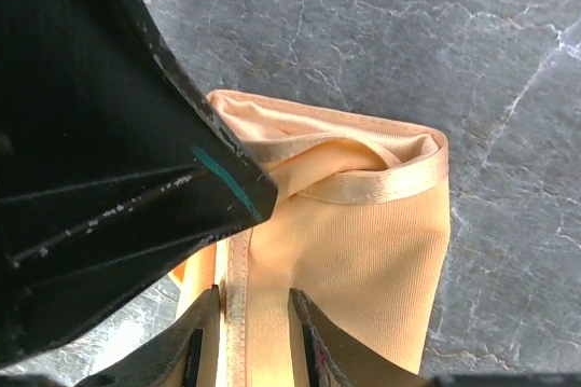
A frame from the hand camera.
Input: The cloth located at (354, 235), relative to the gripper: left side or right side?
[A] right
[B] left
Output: [A]
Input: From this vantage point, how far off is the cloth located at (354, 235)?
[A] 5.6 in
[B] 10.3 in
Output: [A]
